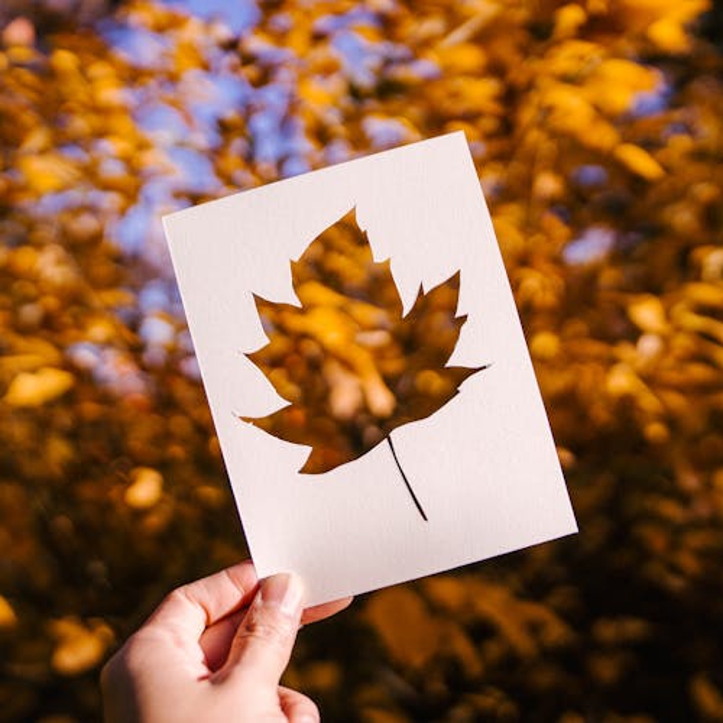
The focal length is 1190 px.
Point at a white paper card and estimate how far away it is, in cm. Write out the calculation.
Pixel: (441, 450)
Opposite edges: (302, 177), (437, 571)
Size in the image = √((437 - 302)² + (571 - 177)²) = 416 px
Actual size ≈ 15.5 cm
Distance = focal length · actual size / size in the image = 1190 · 15.5 / 416 = 44.3 cm
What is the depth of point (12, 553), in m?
0.628
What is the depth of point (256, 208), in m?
0.459
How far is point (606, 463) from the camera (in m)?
0.626
